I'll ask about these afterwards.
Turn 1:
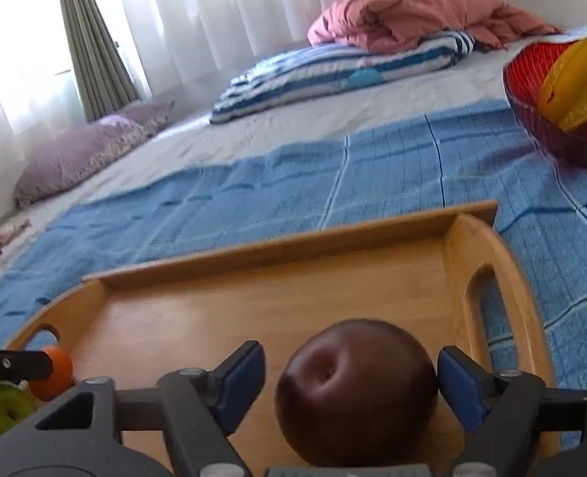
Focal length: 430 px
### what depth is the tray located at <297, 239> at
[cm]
32.2

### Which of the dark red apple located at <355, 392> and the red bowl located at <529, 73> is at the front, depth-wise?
dark red apple

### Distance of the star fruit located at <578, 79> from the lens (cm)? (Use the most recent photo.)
33.7

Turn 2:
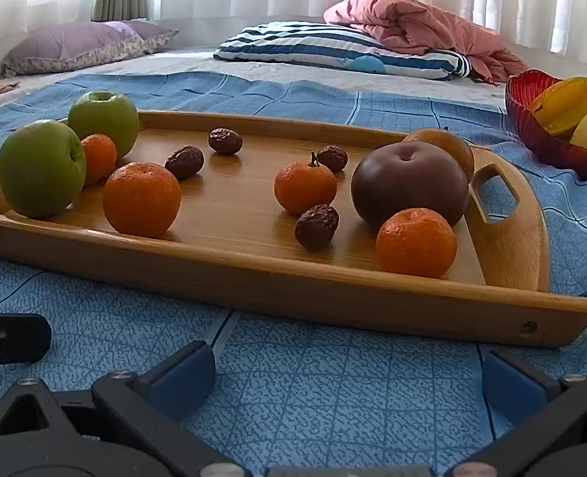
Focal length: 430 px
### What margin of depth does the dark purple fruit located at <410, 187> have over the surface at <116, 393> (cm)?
13.4

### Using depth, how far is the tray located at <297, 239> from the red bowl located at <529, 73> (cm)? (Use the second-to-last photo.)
31.5

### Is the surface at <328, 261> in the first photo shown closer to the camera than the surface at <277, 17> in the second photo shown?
Yep.

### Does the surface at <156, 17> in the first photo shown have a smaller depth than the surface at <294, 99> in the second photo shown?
Nope.

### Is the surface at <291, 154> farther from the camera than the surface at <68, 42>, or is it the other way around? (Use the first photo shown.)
surface at <68, 42>

